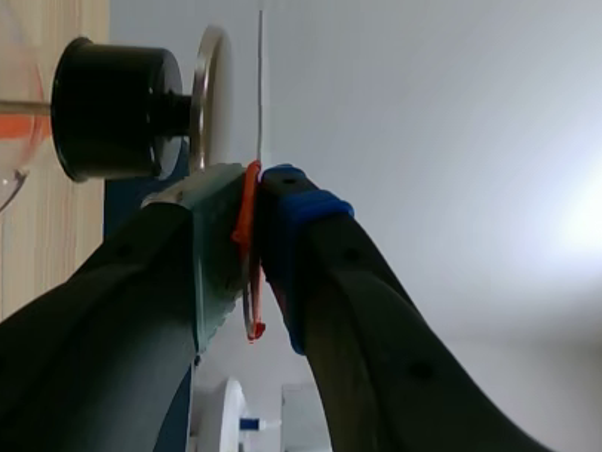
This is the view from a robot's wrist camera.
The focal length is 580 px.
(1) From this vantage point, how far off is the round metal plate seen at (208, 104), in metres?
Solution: 0.143 m or so.
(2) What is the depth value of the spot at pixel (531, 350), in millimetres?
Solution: It's about 2733 mm away.
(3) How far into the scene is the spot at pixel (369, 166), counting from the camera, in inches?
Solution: Maybe 61.4 in.
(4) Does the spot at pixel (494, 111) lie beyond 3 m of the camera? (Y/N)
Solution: N
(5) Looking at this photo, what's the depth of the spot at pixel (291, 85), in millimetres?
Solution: 1294 mm from the camera.
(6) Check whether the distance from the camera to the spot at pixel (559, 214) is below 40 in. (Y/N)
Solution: N
